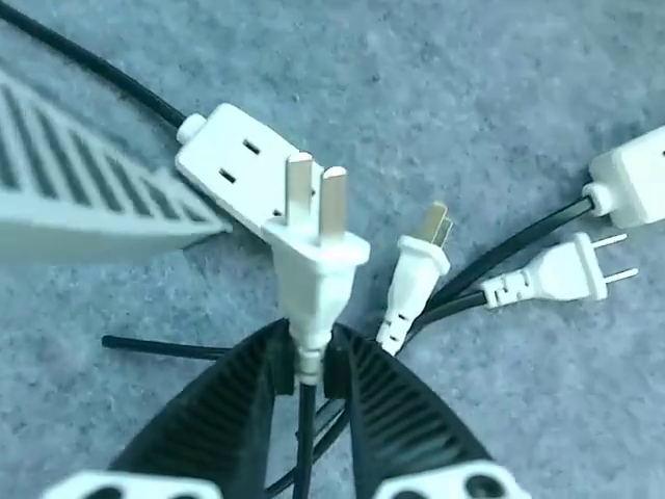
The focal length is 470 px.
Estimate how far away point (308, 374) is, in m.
0.117
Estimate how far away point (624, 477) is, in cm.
16.0
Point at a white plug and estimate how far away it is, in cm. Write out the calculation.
Location: (564, 274)
Endpoints: (556, 245), (560, 300)
Apparent span = √((560 − 556)² + (300 − 245)²) = 55 px
Actual span ≈ 1.8 cm
Distance = focal length × actual span / apparent span = 470 × 1.8 / 55 = 15.4 cm
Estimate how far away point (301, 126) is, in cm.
16.5
